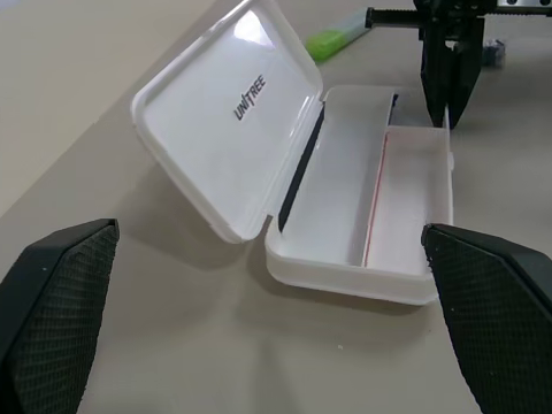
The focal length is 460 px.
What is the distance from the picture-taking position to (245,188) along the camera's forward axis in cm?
23.0

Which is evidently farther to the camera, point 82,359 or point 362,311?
point 362,311

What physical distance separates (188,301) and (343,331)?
0.253 feet

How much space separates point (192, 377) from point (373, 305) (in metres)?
0.089

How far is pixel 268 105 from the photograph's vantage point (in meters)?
0.269

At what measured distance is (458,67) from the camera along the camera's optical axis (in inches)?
11.63

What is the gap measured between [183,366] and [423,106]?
0.248m

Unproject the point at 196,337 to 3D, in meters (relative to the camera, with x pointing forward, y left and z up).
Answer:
(0.209, 0.038, -0.061)

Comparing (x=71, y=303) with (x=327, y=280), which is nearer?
(x=71, y=303)

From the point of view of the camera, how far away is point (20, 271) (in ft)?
0.221

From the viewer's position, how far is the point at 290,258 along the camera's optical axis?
0.700ft

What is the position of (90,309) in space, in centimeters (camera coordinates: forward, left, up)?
(8.1, 3.4, -1.9)

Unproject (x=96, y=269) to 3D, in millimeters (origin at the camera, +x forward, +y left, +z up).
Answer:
(85, 35, -12)

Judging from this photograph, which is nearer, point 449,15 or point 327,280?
point 327,280

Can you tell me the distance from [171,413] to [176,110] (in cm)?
13.1

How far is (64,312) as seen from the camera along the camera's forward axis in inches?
2.72

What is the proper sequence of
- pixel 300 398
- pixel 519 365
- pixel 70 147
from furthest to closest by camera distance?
pixel 70 147, pixel 300 398, pixel 519 365

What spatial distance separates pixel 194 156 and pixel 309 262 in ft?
0.235

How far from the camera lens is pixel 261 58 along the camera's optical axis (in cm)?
27.7

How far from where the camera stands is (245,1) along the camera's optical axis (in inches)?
10.86

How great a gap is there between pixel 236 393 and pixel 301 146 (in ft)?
0.513

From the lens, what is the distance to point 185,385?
190 millimetres

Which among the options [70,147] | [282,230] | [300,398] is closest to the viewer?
[300,398]
